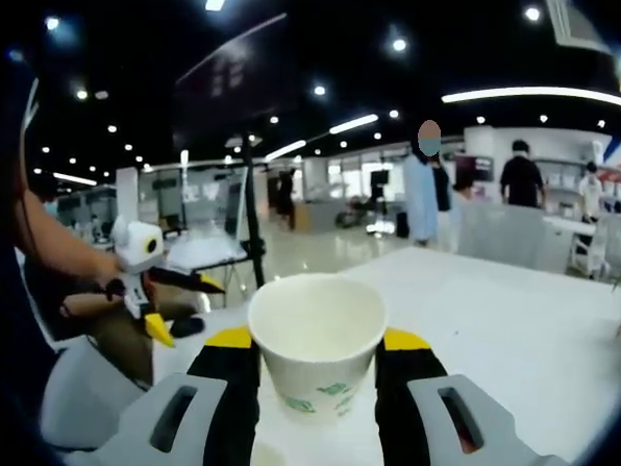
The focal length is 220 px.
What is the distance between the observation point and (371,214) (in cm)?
546.9

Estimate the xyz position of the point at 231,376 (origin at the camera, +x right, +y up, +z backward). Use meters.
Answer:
(-0.029, -0.053, -0.064)

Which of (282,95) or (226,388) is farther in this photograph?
(282,95)

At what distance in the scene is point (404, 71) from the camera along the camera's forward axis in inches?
93.34

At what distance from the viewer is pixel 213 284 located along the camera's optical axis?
1.253 feet

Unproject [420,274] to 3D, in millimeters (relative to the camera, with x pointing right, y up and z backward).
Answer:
(404, -154, -731)

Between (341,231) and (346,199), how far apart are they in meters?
0.89

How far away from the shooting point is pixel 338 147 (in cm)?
537.8

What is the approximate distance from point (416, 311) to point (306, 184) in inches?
210.70

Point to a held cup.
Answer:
[316,346]

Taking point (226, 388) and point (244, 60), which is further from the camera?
point (244, 60)

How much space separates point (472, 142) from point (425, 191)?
12.874 ft

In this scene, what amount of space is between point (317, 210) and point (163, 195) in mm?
4230

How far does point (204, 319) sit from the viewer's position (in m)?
0.53

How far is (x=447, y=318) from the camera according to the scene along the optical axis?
44.2 centimetres

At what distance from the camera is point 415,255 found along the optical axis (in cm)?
95.2

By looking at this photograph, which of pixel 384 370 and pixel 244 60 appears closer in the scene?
pixel 384 370

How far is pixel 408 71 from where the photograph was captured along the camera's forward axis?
7.704 ft
